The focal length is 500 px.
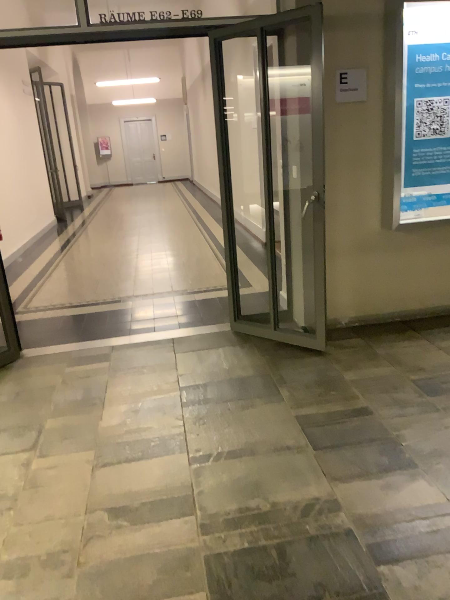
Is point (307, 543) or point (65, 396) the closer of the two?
point (307, 543)

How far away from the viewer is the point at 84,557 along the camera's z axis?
1.87 meters

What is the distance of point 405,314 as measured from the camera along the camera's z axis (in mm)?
3861

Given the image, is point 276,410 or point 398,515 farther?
point 276,410

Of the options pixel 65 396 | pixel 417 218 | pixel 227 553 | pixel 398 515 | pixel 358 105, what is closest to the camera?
pixel 227 553

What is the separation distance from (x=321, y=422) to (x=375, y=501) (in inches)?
24.4

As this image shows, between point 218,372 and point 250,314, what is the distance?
0.92 meters

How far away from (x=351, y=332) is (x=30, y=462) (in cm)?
238

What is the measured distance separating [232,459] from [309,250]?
172 cm

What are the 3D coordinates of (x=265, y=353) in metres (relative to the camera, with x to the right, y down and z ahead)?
(0.29, 0.42, 3.51)

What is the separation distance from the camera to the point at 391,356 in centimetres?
337

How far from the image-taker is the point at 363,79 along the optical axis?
10.9 ft

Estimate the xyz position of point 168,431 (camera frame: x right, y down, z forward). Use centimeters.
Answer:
(-29, 73, 265)

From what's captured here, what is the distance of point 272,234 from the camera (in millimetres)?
3434

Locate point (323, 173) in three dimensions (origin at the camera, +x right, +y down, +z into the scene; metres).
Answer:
(0.69, -0.83, 3.46)

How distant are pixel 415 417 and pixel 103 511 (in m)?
1.60

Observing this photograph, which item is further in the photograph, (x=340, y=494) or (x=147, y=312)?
(x=147, y=312)

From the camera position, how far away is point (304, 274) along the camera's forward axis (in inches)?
143

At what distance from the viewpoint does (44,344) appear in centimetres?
392

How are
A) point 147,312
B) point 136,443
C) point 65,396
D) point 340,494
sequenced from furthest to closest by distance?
point 147,312
point 65,396
point 136,443
point 340,494

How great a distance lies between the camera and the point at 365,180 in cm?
353

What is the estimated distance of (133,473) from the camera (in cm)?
233

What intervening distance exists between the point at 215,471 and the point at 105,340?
192cm
